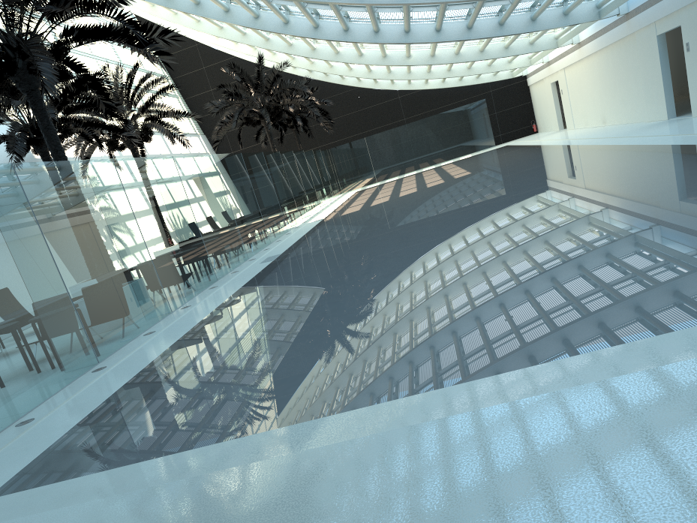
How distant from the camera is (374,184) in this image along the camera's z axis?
39484 mm

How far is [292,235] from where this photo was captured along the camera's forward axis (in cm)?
2071

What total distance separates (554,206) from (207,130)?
3437 centimetres

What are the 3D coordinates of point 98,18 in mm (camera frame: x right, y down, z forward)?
(-12323, -11753, 34947)

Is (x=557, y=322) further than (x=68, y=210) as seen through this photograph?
No

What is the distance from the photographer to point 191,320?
10.1 m

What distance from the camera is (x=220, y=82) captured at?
4142cm

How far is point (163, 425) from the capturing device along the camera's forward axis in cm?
516

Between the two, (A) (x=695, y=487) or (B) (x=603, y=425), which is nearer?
(A) (x=695, y=487)

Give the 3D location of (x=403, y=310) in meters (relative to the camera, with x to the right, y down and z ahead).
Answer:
(0.55, 0.49, 6.63)

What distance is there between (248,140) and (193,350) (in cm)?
3524

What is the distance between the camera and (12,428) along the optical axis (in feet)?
21.2

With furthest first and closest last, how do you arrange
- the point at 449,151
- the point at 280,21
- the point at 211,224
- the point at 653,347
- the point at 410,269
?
the point at 449,151 > the point at 280,21 > the point at 211,224 > the point at 410,269 > the point at 653,347

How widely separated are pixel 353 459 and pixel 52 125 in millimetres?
10262

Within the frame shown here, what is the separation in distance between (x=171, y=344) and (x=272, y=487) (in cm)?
570

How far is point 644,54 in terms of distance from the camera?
68.1 ft

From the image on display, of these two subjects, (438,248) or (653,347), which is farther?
(438,248)

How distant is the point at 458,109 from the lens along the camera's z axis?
128 ft

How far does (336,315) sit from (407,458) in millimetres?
4178

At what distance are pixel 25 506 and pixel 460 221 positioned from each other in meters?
9.18

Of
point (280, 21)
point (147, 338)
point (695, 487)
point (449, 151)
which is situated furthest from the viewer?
point (449, 151)

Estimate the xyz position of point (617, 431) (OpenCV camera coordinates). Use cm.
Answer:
(122, 76, 287)

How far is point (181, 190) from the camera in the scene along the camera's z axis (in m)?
13.7
